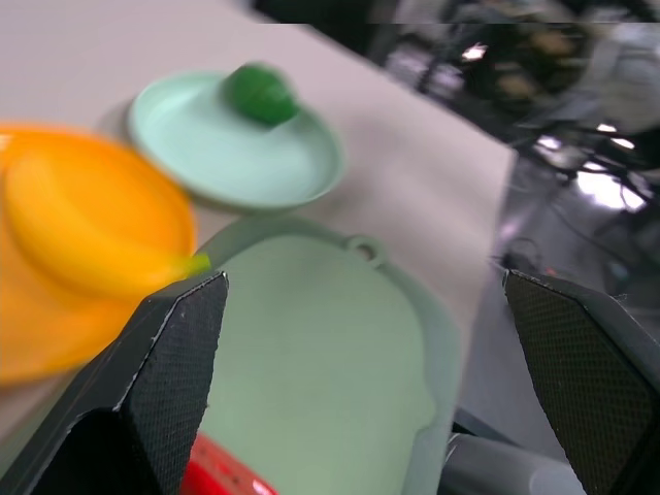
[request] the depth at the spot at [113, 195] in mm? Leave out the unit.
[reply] 295
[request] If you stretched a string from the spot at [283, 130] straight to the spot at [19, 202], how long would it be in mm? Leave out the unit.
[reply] 249
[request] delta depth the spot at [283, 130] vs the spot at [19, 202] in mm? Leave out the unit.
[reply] 172
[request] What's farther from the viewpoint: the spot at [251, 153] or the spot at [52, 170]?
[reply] spot at [251, 153]
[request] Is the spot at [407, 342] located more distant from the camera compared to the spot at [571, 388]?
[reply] Yes.
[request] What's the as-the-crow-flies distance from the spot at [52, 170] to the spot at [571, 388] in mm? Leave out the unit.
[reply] 334
